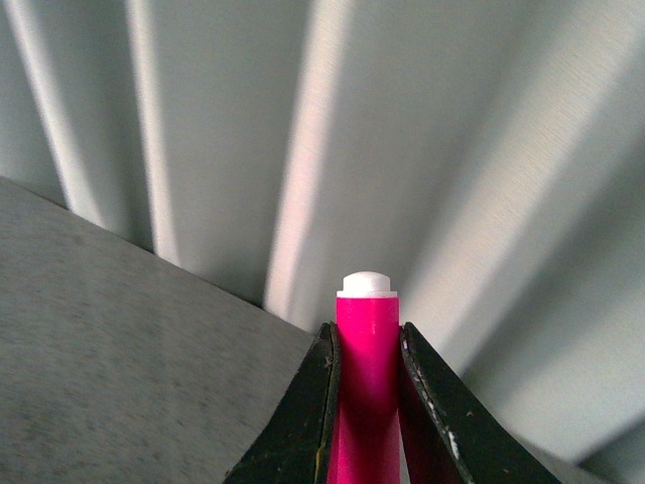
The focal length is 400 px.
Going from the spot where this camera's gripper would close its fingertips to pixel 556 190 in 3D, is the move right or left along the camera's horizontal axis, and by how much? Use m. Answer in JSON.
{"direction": "right", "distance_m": 0.113}

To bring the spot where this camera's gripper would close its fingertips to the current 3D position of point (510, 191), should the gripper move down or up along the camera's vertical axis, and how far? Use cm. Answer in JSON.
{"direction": "up", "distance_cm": 5.2}

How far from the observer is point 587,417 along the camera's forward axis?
0.295 m

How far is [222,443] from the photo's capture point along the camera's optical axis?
11.36 inches

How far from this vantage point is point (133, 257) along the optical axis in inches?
15.94

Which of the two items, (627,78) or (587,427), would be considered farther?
(587,427)

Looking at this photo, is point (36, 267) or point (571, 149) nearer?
point (571, 149)

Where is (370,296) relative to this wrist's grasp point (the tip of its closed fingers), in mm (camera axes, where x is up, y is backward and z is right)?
(11, 7, 3)

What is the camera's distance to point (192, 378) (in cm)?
32.1

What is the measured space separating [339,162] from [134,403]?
232 millimetres

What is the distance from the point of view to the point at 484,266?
9.71 inches

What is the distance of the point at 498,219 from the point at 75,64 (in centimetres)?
34.4

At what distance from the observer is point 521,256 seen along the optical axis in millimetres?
244

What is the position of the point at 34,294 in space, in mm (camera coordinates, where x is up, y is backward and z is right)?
(-43, -353, -256)

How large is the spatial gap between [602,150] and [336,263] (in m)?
0.200

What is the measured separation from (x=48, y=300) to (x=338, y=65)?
0.321 metres

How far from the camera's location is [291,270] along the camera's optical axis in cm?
32.9

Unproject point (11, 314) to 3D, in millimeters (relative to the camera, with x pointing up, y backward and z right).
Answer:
(-57, -335, -263)

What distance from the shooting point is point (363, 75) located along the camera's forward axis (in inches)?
8.82

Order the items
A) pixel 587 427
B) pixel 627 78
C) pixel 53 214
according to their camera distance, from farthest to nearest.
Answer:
1. pixel 53 214
2. pixel 587 427
3. pixel 627 78

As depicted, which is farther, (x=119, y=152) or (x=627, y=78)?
(x=119, y=152)

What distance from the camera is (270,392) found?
324 millimetres

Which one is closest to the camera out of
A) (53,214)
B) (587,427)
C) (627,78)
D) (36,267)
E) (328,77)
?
(627,78)

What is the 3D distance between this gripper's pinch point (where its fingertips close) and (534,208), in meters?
0.159

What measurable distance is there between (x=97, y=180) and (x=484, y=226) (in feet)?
1.199

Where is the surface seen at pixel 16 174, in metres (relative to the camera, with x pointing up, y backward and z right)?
(0.084, -0.463, -0.357)

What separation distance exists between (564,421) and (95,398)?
35.9 cm
